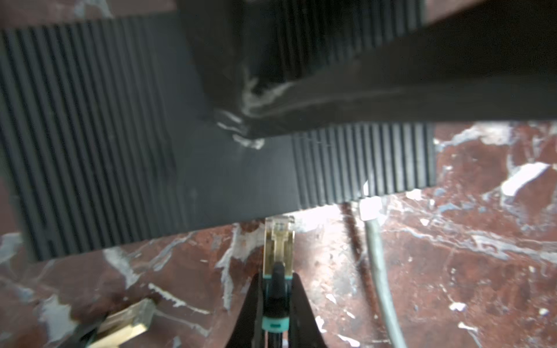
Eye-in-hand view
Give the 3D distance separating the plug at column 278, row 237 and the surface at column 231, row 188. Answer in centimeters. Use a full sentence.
The direct distance between the plug at column 278, row 237 and the surface at column 231, row 188 works out to 3.5 cm.
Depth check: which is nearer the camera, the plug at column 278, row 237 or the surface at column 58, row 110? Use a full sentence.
Of the plug at column 278, row 237 and the surface at column 58, row 110, the lower depth value goes to the surface at column 58, row 110.
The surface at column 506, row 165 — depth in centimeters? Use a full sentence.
Judging by eye, the surface at column 506, row 165 is 10.3 cm from the camera.
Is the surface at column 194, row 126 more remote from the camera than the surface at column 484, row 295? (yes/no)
No.
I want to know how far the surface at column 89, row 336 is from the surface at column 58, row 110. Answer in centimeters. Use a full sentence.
From the surface at column 89, row 336 to the surface at column 58, row 110 it is 9.0 cm.
